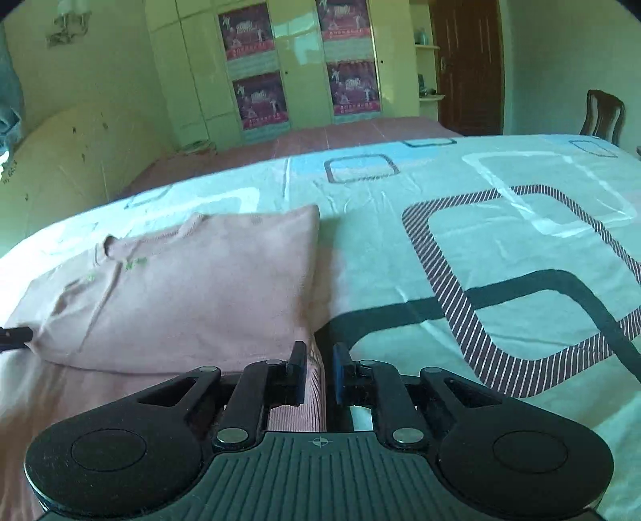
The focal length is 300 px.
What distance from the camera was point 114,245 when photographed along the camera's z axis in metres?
0.375

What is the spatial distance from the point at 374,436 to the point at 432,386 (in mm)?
28

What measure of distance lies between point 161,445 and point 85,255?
47.4cm

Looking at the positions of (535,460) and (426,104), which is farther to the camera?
(426,104)

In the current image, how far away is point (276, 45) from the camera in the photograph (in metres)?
1.751

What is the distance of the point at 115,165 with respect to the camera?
1349mm

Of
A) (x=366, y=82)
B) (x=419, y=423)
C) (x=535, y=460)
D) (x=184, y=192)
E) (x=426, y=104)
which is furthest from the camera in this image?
(x=426, y=104)

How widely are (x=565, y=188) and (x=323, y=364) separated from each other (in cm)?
41.1

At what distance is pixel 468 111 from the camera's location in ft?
8.110

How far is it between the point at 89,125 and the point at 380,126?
1.633 meters

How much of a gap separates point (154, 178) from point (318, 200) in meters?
1.594

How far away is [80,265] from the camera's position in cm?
34.7

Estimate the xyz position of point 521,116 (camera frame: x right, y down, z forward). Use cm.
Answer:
(209.8, -168.5, 227.5)

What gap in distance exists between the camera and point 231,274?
0.866ft

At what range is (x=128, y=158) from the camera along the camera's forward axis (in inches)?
58.26

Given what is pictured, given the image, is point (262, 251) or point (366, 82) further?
point (366, 82)

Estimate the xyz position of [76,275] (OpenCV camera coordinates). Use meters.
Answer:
(-0.355, -0.003, 0.328)

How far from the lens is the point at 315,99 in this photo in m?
2.060

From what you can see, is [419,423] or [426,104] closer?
[419,423]

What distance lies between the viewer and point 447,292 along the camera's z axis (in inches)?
8.60

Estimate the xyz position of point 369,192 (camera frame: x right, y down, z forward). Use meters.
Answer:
(0.061, -0.105, 0.361)

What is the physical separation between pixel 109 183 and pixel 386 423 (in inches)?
70.91

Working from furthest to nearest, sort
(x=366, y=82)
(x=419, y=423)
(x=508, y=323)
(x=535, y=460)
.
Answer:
(x=366, y=82), (x=508, y=323), (x=419, y=423), (x=535, y=460)
